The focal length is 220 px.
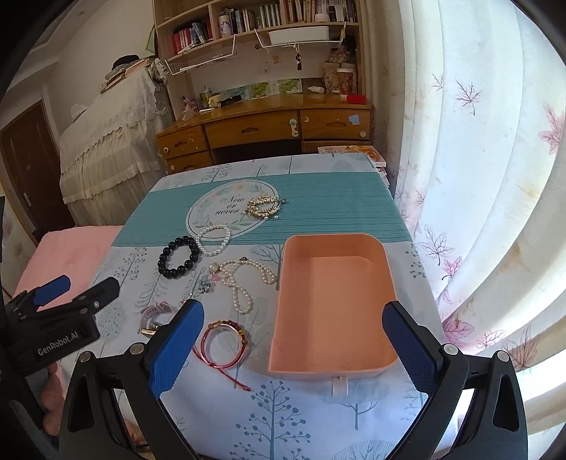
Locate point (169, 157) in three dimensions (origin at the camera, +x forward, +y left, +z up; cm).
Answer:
(106.1, 72.4, 51.0)

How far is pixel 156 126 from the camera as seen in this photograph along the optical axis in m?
1.038

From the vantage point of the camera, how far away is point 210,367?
216 millimetres

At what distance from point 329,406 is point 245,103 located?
1.423 metres

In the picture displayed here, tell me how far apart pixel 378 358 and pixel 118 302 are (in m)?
0.423

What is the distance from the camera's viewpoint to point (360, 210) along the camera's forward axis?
380 mm

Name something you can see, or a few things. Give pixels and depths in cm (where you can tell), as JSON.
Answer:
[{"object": "small pearl bracelet", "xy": [213, 240]}, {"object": "pink band", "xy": [154, 312]}, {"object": "red cord bracelet", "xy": [223, 341]}, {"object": "pearl necklace", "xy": [229, 279]}, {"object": "empty orange tray", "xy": [332, 304], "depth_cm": 25.9}, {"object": "black bead bracelet", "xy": [178, 257]}]

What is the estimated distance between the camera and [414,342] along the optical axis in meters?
0.072

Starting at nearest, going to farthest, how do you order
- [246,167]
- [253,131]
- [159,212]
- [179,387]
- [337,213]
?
[179,387] → [337,213] → [159,212] → [246,167] → [253,131]

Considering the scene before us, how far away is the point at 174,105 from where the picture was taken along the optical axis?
1055mm

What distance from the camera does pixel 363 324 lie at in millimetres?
234

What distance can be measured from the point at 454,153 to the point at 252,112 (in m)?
0.882

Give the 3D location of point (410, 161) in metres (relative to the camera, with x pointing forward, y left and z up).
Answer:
(0.535, -0.346, 0.241)

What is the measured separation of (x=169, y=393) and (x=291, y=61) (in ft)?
5.333

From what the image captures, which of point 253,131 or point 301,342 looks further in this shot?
point 253,131

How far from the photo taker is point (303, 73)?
3.603 feet

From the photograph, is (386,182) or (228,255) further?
(386,182)

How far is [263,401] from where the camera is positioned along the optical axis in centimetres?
18.6
